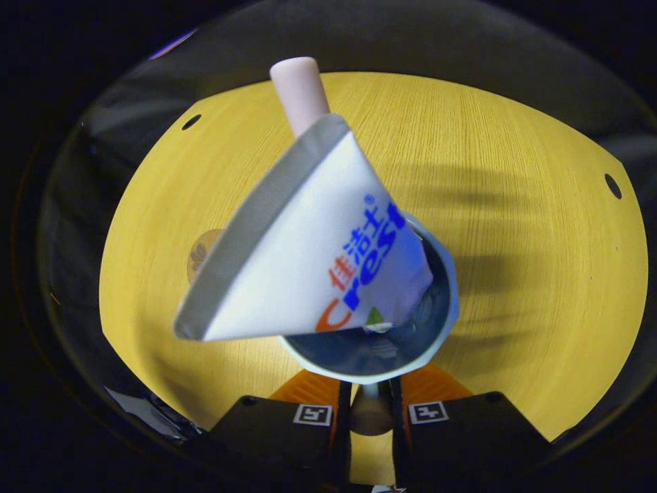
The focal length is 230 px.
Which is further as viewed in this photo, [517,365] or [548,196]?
[548,196]

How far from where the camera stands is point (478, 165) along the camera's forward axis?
7.11 inches

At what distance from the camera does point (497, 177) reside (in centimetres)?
17.2

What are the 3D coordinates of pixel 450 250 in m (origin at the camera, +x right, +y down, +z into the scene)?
(0.103, 0.004, 0.166)

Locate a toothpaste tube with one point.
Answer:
[315,274]

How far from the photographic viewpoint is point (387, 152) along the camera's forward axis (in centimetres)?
20.7

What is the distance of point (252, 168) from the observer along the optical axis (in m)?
0.242

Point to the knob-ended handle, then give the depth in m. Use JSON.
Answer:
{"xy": [369, 411], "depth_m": 0.068}

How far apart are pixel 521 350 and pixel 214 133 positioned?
53.6cm

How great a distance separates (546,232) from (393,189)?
17.6cm

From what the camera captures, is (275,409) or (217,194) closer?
(275,409)

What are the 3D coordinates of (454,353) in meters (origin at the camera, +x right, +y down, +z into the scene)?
(0.101, 0.103, 0.142)

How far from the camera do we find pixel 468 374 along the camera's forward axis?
0.132 m

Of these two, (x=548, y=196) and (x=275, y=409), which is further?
(x=548, y=196)

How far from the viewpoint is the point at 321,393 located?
78mm

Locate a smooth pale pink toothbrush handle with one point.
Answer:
[300, 90]

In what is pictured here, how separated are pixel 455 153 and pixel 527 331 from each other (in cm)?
22.4

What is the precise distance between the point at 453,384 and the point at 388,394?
0.031 meters

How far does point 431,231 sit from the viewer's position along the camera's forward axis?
0.175 m

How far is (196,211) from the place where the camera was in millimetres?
249
